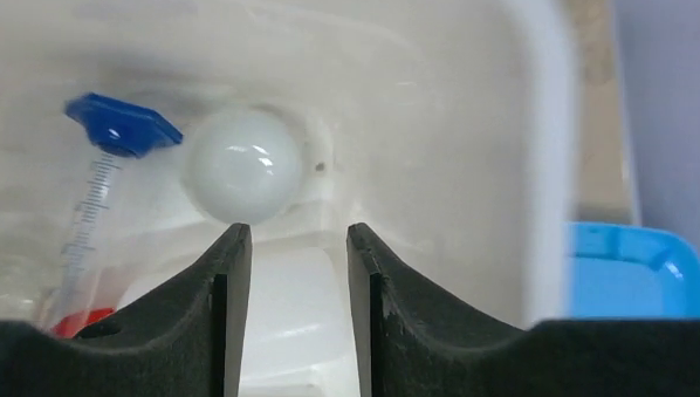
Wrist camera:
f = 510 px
What's the distance from my viewpoint to pixel <495, 7>?
[1] 7 cm [2] 14 cm [3] 27 cm
[2] 14 cm

Hey, which is nearer the camera, pixel <68, 120> or pixel <686, 275>?
[1] pixel <686, 275> [2] pixel <68, 120>
[2] pixel <68, 120>

Along the viewing direction, how far away is pixel <617, 150>?
[1] 19 cm [2] 36 cm
[2] 36 cm

What's the depth of pixel <139, 246> in this frame?
[1] 48 cm [2] 27 cm
[2] 27 cm

Depth reading at pixel <0, 227>?
[1] 25 cm [2] 43 cm [3] 73 cm [4] 124 cm
[1] 25 cm

Is pixel <43, 228> less than 20 cm away from where the picture was taken?
[1] Yes [2] No
[2] No

